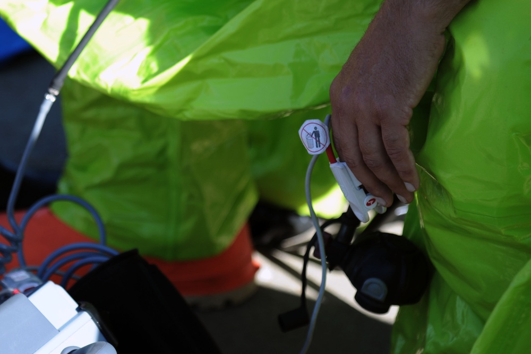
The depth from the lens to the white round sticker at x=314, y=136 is 69.7cm.
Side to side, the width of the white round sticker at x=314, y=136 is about 3.0cm.
